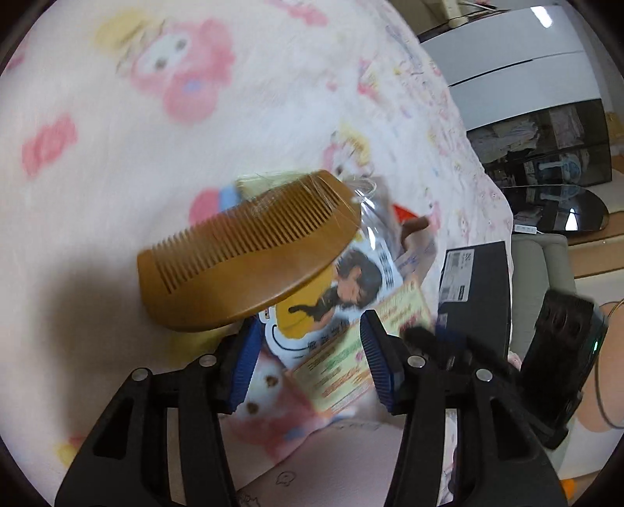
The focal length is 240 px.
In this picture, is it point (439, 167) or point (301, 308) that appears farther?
point (439, 167)

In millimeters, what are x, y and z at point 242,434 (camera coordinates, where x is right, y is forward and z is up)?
(-35, 98, -94)

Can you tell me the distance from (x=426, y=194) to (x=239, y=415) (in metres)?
0.332

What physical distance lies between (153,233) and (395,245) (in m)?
0.146

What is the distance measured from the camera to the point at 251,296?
0.281 ft

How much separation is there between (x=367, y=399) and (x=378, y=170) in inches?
7.76

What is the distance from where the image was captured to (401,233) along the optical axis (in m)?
0.168

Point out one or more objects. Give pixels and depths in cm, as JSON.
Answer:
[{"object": "printed packet", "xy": [343, 296], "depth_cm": 13.4}, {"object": "wooden comb", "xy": [242, 265], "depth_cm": 9.0}, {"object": "black box", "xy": [476, 289], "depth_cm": 27.6}]

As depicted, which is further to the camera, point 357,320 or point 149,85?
point 357,320

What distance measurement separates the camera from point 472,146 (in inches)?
57.02

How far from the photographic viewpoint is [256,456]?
0.318 ft

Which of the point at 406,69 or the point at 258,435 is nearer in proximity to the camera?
the point at 258,435

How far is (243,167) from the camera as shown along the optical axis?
118 mm

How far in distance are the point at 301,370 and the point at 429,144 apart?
16.99 inches

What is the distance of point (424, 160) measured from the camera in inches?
12.95

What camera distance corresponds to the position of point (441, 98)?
664 mm

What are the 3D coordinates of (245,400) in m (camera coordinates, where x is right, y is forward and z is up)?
(-0.033, 0.104, -0.074)

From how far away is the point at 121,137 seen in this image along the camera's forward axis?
0.240 feet
